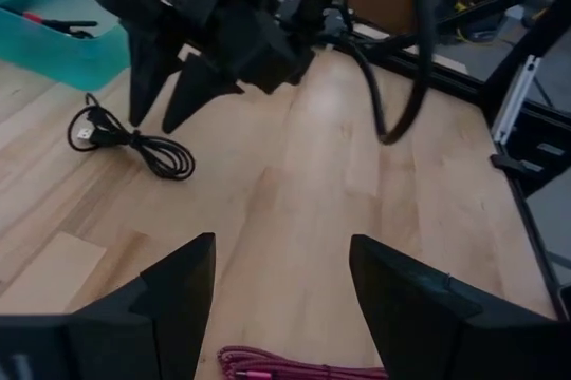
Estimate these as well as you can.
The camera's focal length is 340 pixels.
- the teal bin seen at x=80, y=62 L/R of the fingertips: left
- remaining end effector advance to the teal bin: 0.29 metres
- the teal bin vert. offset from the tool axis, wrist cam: up: 0.06 metres
